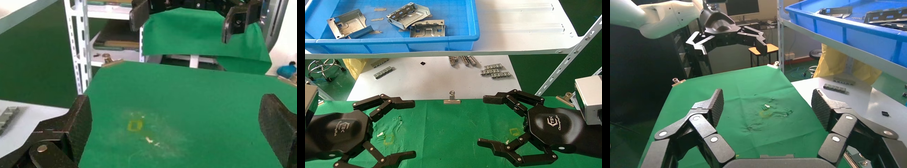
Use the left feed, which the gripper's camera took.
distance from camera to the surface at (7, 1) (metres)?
It's 0.446 m away.
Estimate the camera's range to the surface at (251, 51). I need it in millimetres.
Somewhere near 1244 mm.
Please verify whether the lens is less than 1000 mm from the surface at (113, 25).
Nope
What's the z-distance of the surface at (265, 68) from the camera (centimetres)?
Roughly 123.8 cm.
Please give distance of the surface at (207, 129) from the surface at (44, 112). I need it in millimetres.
I get 476 mm.
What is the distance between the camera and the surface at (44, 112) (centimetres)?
About 77.8 cm from the camera.
